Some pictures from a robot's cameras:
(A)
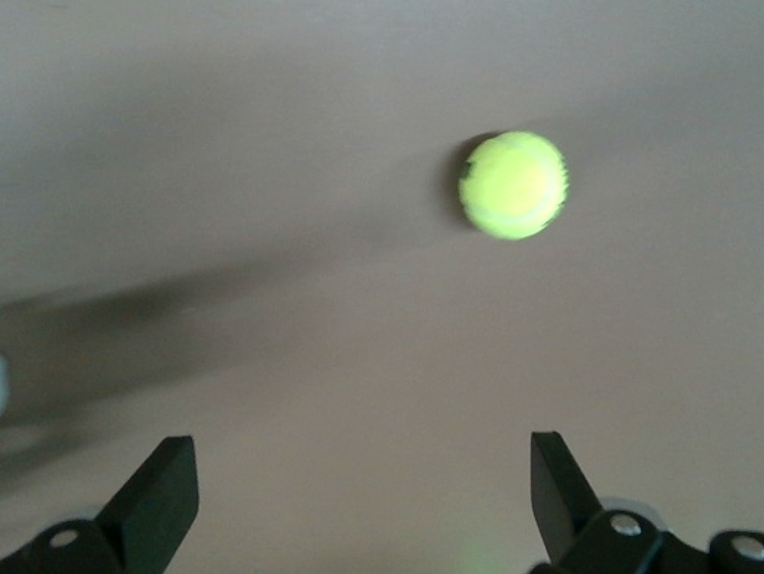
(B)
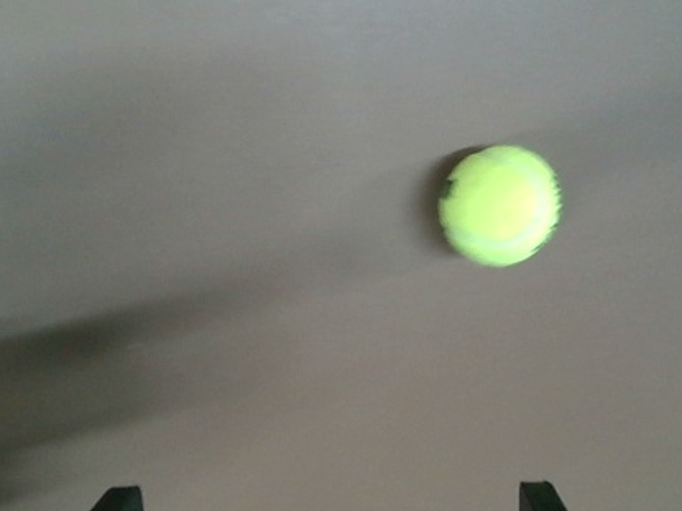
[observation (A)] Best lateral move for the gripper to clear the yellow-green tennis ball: left.
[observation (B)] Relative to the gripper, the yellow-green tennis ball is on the right.
